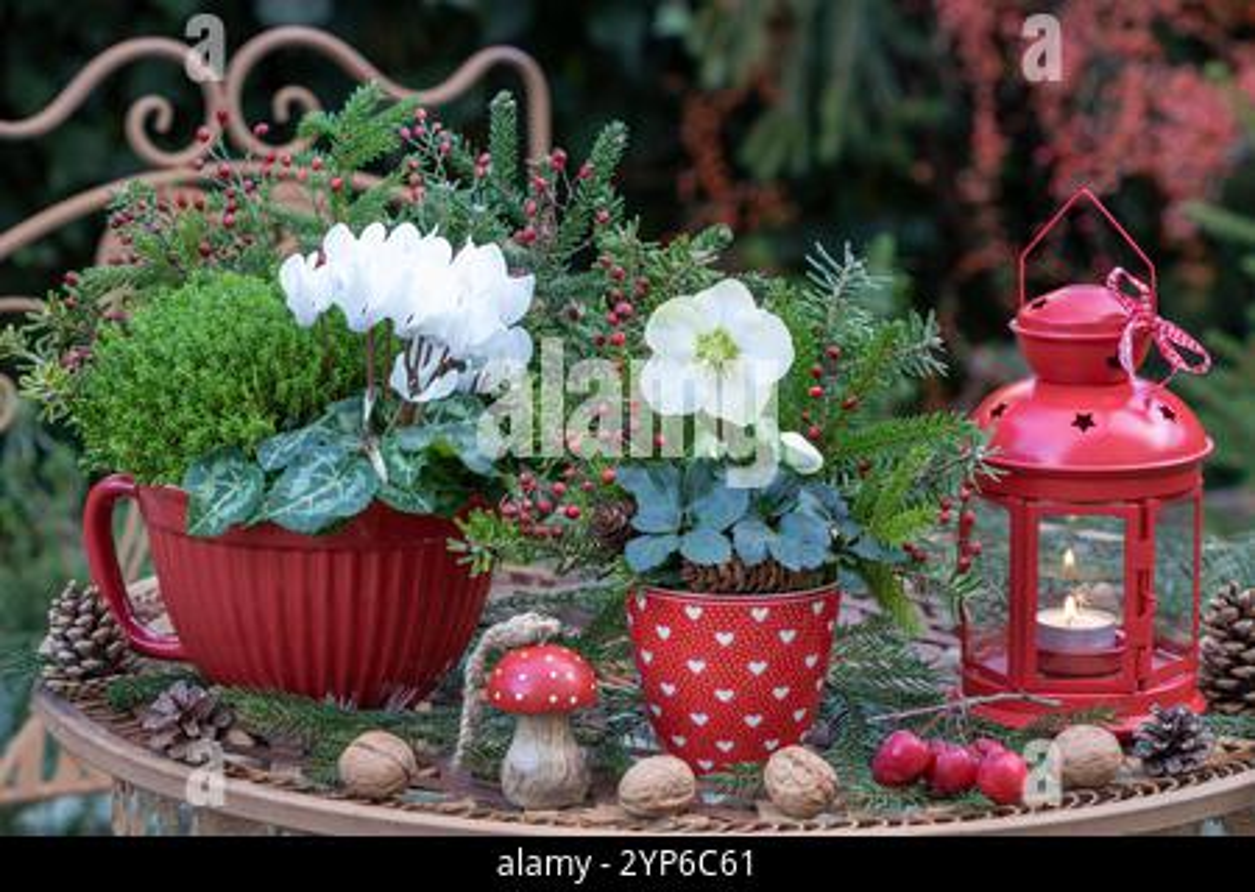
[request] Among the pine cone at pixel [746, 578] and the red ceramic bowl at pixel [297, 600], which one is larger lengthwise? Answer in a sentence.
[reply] Physically, out of the red ceramic bowl at pixel [297, 600] and the pine cone at pixel [746, 578], the larger is the red ceramic bowl.
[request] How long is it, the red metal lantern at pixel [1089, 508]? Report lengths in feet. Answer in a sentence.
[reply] The length of the red metal lantern at pixel [1089, 508] is about 0.9 ft.
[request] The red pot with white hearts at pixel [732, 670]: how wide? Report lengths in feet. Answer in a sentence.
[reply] Edge to edge, the red pot with white hearts at pixel [732, 670] spans 0.3 ft.
